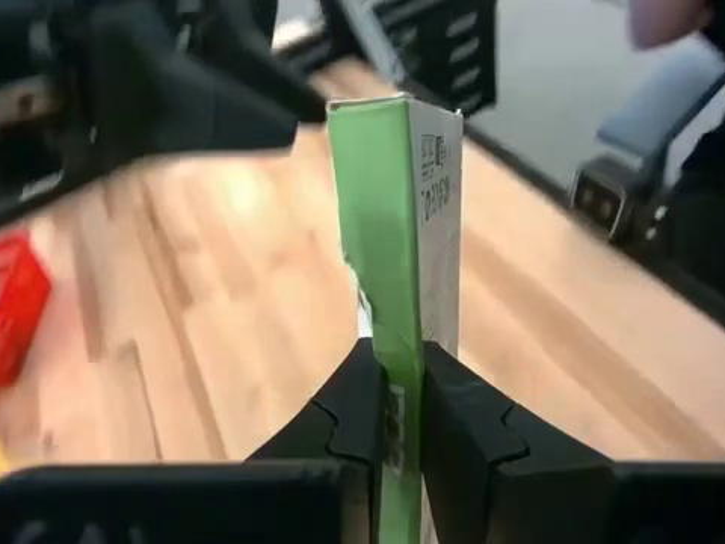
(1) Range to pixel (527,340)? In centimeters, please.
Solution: I'd estimate 33.7 centimeters.
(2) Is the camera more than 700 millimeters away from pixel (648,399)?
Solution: nope
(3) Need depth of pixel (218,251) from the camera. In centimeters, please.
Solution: 45.9 centimeters, roughly.
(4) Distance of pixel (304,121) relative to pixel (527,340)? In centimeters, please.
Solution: ~21.7 centimeters
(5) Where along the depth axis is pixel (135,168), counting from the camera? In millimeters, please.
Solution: It's about 580 millimeters away.
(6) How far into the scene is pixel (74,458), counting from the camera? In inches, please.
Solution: Around 13.8 inches.
